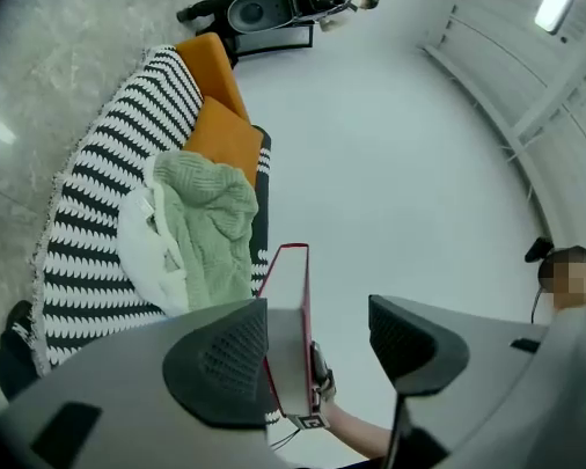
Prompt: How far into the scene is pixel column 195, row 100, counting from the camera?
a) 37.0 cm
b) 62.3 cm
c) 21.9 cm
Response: b

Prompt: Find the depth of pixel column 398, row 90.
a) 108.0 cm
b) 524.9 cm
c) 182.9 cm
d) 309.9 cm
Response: a

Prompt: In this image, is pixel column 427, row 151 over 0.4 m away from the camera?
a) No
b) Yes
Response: b

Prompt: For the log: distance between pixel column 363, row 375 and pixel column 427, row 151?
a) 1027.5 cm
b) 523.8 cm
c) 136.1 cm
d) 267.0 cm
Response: c

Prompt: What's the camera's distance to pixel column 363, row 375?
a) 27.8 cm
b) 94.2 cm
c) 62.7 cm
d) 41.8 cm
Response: c

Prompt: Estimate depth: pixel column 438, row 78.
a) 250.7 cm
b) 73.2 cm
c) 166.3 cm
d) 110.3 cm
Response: d

